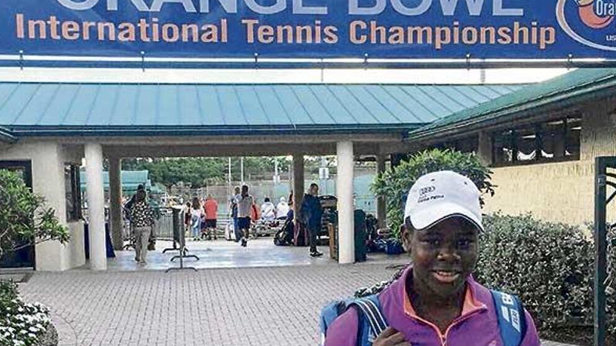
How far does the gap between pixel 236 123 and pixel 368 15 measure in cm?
877

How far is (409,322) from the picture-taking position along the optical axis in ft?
5.42

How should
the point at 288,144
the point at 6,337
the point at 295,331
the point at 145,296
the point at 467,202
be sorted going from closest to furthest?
the point at 467,202, the point at 6,337, the point at 295,331, the point at 145,296, the point at 288,144

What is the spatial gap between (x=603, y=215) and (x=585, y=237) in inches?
137

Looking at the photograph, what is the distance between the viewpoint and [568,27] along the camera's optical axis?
17.3 ft

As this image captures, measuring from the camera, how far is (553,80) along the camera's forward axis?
40.1ft

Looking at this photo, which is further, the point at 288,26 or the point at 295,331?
the point at 295,331

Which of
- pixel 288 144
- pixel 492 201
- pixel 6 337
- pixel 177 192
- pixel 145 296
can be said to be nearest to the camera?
pixel 6 337

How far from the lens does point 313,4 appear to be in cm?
496

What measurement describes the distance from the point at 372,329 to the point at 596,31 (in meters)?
4.62

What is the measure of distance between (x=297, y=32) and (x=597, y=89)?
4.57m

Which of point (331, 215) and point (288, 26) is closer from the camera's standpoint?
point (288, 26)

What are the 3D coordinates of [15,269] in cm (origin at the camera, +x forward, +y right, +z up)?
(1293, -600, -197)

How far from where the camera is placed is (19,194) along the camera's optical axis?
29.7 feet

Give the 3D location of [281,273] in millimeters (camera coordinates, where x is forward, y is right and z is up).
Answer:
(12489, -532, -1988)

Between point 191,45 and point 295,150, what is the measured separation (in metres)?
12.4

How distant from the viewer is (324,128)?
13.6 m

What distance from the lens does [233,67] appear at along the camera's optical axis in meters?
5.05

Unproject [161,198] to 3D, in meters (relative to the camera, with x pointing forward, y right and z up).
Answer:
(32.93, -7.63, -1.34)

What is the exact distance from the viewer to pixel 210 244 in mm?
19482

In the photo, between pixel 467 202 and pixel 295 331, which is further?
pixel 295 331

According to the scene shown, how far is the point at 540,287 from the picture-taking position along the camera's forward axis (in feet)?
22.3

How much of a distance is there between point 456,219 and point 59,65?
4021 mm
